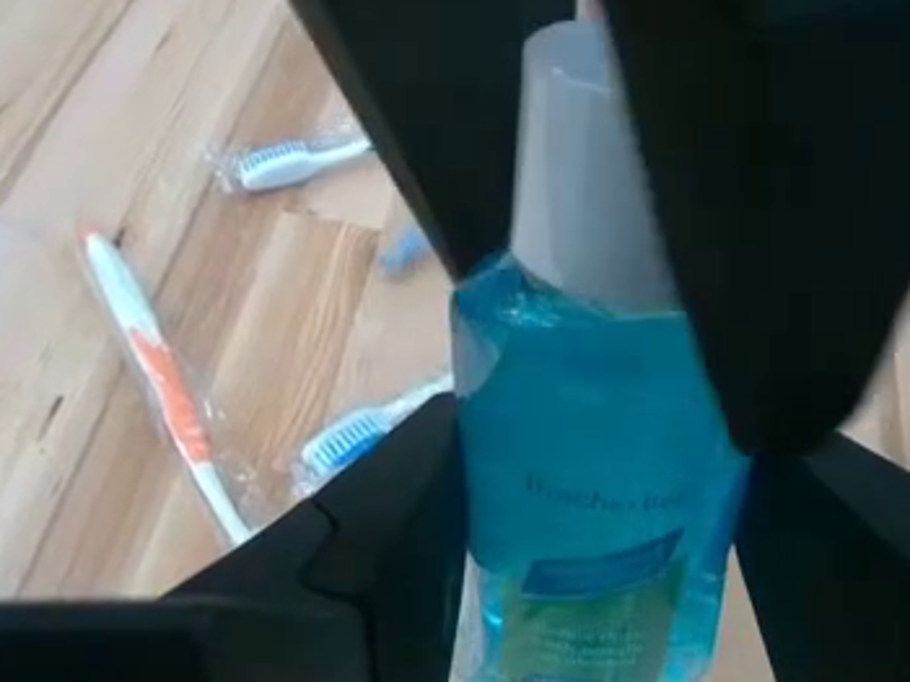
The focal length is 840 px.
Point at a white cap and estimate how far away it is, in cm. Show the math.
Location: (587, 245)
Opposite edges: (534, 37), (601, 304)
Apparent size = √((601 - 534)² + (304 - 37)²) = 275 px
True size ≈ 2.4 cm
Depth = focal length × true size / apparent size = 840 × 2.4 / 275 = 7.3 cm
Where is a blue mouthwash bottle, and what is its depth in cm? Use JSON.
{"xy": [605, 465], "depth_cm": 8.3}
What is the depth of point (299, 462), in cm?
29.4
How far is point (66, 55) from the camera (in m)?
0.394
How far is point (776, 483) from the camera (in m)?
0.086
